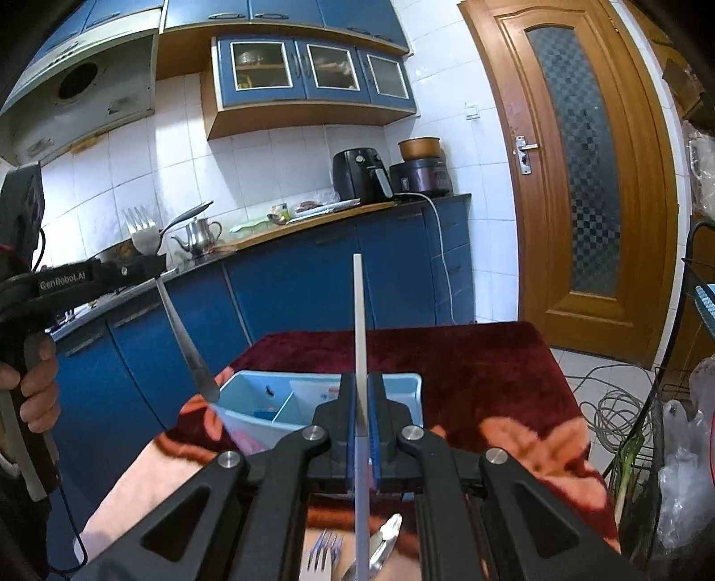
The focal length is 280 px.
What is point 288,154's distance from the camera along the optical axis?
47.04 inches

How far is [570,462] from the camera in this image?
18.2 cm

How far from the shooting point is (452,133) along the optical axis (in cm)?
120.1

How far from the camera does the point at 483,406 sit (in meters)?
0.290

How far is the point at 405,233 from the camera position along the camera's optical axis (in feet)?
3.562

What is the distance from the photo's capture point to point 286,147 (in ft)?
3.867

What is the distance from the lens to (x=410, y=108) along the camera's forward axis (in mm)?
1225

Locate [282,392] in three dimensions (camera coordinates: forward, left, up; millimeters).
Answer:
(265, 78, -84)

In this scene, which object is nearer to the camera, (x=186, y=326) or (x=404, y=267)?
(x=186, y=326)

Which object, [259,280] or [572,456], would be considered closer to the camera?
[572,456]

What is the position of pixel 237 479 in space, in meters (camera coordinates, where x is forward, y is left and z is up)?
(0.059, 0.033, -0.046)

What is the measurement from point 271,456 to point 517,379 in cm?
34.3

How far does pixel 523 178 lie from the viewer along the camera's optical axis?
3.147ft

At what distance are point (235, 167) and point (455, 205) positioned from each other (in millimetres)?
1094

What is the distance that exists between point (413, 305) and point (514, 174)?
0.793 metres

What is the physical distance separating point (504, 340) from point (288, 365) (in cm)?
36.7

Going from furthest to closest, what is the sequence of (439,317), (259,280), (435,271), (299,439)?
(439,317) > (435,271) > (259,280) > (299,439)

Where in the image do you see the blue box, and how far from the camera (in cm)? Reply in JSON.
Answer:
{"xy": [285, 402], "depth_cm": 26.8}
